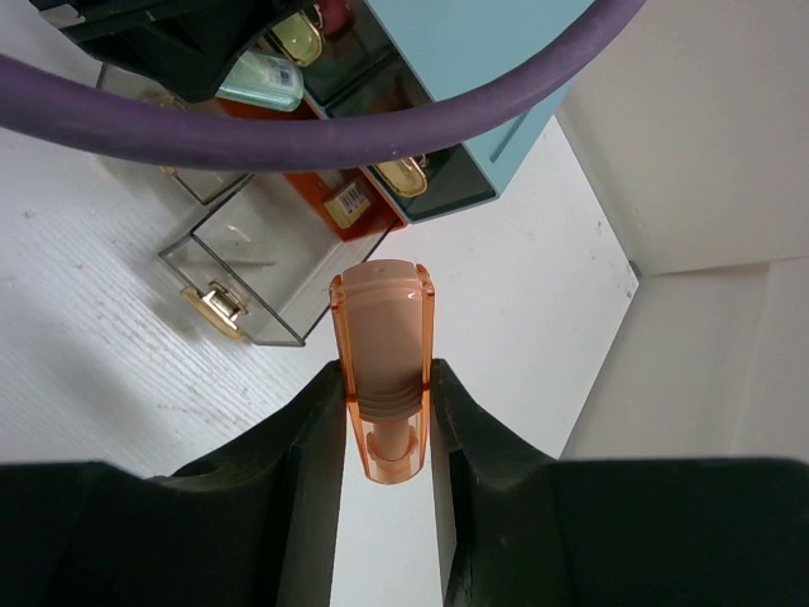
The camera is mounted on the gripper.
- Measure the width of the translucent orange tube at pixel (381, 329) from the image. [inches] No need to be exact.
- Approximately 1 in
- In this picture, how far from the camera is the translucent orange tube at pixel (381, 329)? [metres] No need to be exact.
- Approximately 0.13 m
